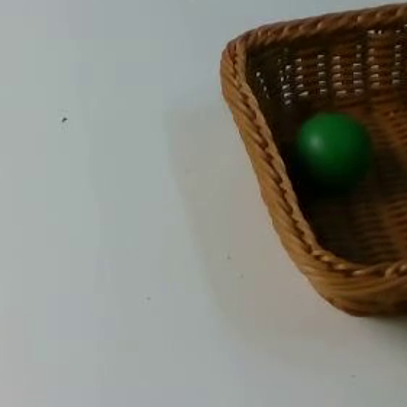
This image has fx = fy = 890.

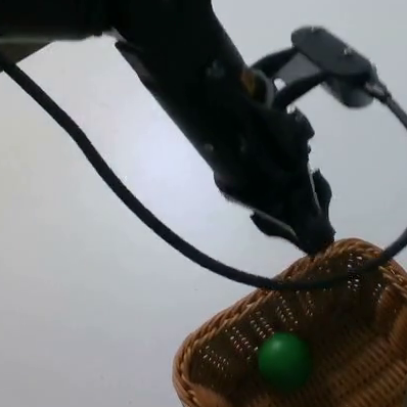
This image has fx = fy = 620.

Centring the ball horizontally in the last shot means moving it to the left.
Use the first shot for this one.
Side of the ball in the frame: right.
